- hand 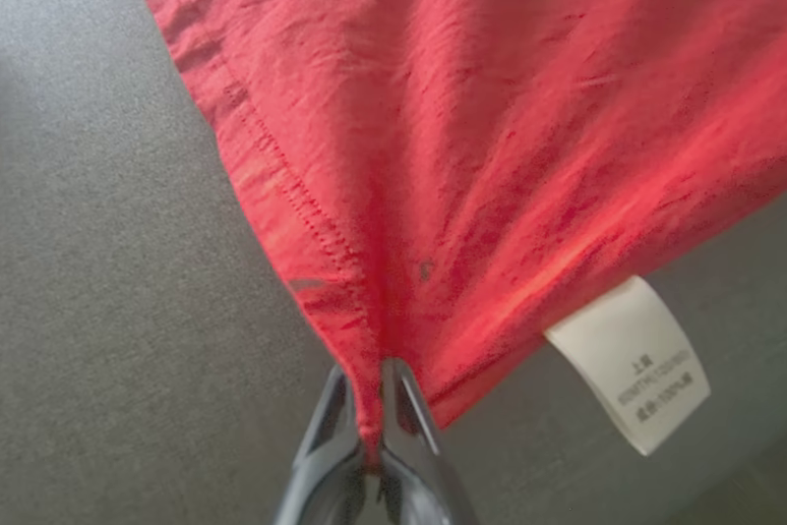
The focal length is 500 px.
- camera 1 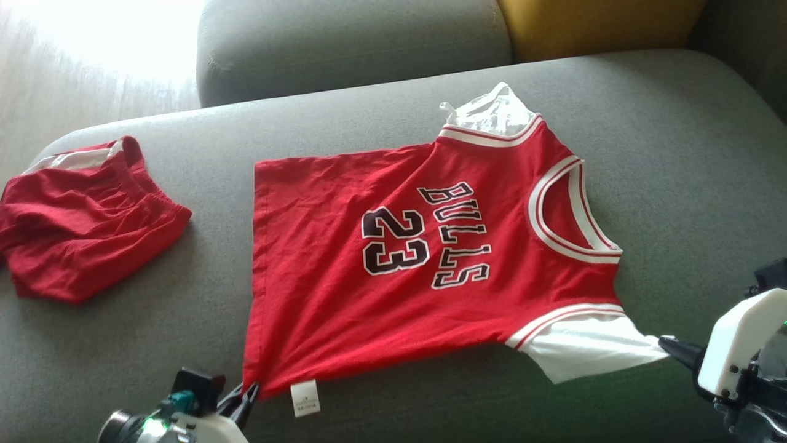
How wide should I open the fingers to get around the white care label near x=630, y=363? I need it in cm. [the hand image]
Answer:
Close to 3.1 centimeters.
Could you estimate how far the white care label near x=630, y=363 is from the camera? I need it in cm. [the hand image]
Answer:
Estimated at 10.2 centimeters.
